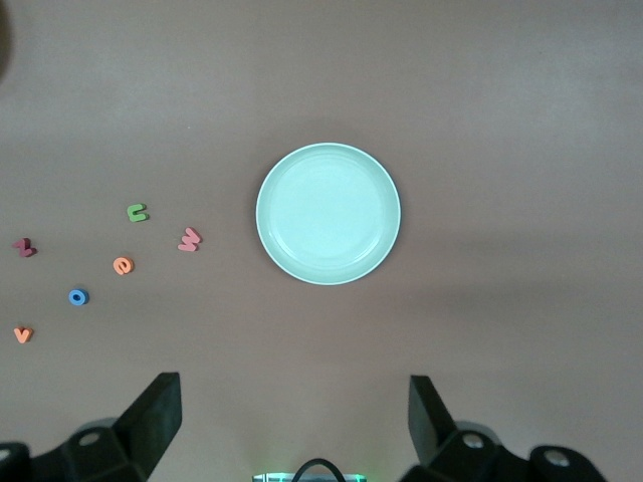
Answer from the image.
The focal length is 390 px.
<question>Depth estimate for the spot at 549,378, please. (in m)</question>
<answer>The spot at 549,378 sits about 0.619 m away.</answer>
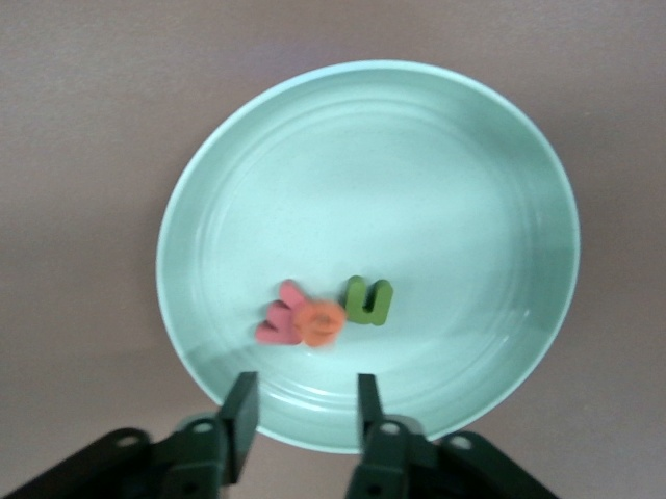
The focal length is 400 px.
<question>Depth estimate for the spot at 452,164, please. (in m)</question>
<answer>The spot at 452,164 sits about 0.194 m away.</answer>
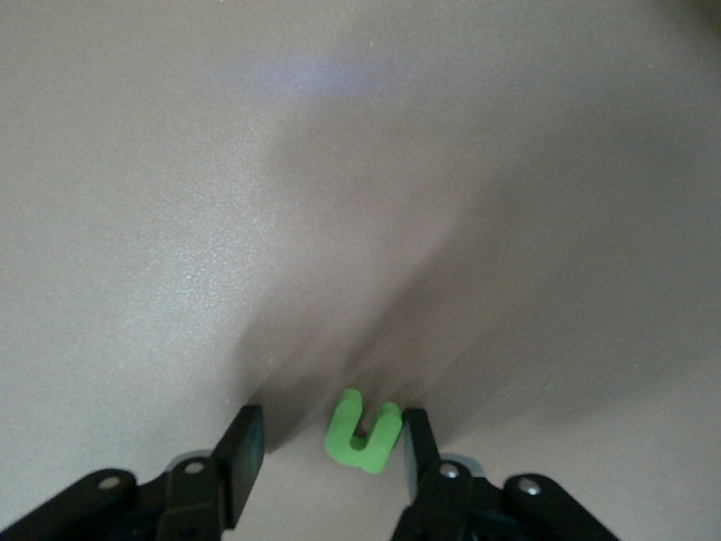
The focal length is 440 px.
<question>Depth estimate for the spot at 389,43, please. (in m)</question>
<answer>The spot at 389,43 sits about 0.130 m away.</answer>
